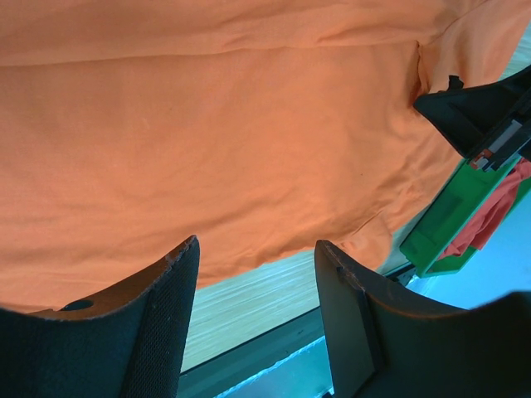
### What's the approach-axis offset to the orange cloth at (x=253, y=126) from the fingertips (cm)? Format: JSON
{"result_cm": 11.7}

